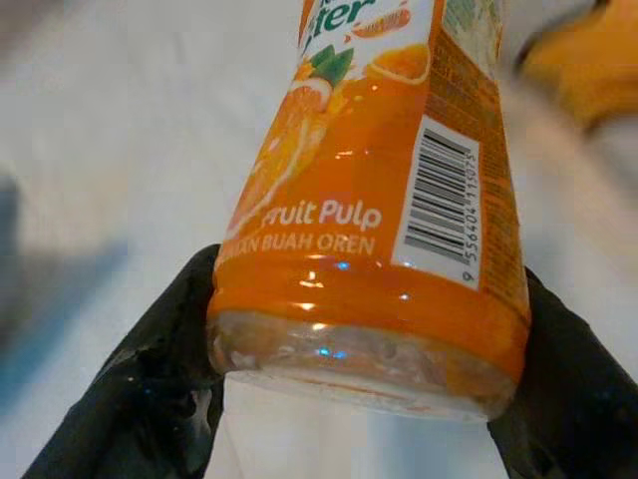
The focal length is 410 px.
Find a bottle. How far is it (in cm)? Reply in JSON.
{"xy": [371, 288], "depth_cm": 5.7}
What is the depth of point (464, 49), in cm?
8.5
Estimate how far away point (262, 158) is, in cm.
8.0
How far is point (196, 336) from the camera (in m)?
0.069
